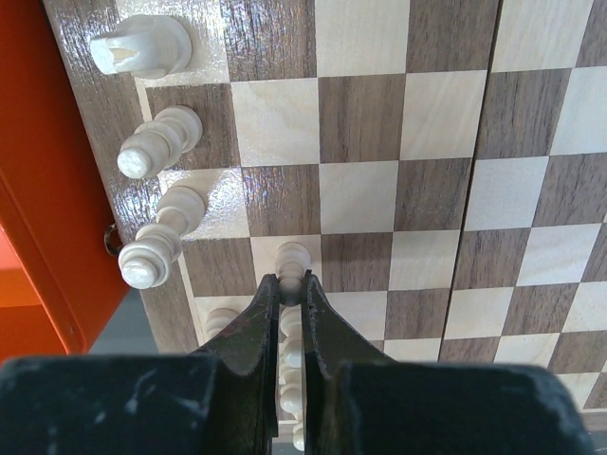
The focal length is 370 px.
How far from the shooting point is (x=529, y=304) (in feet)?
0.57

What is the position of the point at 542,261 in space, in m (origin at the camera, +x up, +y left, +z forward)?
(-0.013, -0.105, 0.161)

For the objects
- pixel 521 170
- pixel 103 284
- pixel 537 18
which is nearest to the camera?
pixel 537 18

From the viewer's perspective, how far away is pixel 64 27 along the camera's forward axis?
0.12 meters

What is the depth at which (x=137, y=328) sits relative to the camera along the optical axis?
21.4 centimetres

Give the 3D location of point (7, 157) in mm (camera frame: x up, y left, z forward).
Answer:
(23, 94, 117)

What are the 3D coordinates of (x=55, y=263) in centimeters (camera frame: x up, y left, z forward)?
(-1.2, 9.0, 13.4)

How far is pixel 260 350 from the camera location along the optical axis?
0.250 feet

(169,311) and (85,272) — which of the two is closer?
(85,272)

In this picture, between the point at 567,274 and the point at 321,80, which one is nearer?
the point at 321,80

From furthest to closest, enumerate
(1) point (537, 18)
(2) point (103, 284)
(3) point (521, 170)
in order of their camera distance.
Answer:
(2) point (103, 284)
(3) point (521, 170)
(1) point (537, 18)

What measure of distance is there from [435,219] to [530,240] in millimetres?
43

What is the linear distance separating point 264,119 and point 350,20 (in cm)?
4.3

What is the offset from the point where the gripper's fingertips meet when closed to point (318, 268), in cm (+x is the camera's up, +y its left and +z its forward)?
(0.4, -1.0, 1.4)

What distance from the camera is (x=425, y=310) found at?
174mm

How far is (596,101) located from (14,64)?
0.653 feet

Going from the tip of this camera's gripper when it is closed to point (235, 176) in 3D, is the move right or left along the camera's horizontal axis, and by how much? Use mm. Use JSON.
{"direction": "left", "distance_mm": 22}

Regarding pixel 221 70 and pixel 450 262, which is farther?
pixel 450 262

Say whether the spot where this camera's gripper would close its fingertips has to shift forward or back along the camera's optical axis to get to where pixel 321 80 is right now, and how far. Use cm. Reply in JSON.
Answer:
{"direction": "back", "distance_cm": 2.3}

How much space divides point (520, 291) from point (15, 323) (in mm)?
248

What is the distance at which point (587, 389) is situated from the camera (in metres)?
0.20

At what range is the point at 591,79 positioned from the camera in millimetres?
126

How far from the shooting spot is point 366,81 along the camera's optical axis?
12.6cm

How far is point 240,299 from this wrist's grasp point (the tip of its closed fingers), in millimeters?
36

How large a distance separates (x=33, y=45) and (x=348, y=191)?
125 mm

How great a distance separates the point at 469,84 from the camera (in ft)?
0.41

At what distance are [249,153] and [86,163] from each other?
2.85 inches
